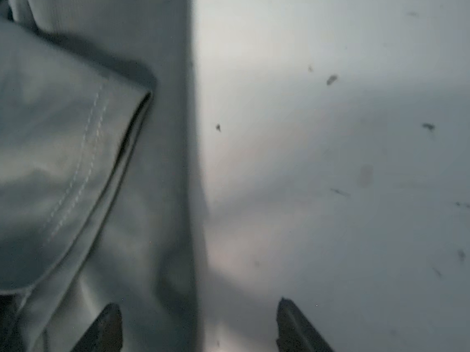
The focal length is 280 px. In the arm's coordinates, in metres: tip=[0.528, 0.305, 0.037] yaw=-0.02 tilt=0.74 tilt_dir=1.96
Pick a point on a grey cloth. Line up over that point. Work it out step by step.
Grey cloth: pixel (24, 222)
Going straight down, the gripper lands at: (203, 301)
Offset right in the image ~ -0.079 m
Offset up in the image ~ 0.028 m
Image right, in the arm's axes = (cos(yaw), sin(yaw)) = (cos(-0.02), sin(-0.02)) = (1.000, -0.020)
Image up, in the arm's axes = (-sin(yaw), cos(yaw)) = (0.020, 1.000)
Move = offset right * image right + offset up * image up = -0.079 * (1.000, -0.020) + 0.028 * (0.020, 1.000) = (-0.078, 0.030) m
New position = tip + move = (0.528, 0.305) + (-0.078, 0.030) = (0.450, 0.335) m
Distance to move = sqrt((-0.078)**2 + 0.030**2) = 0.084 m
Lined up before moving (within 0.02 m)? 0.084 >= 0.02, so no
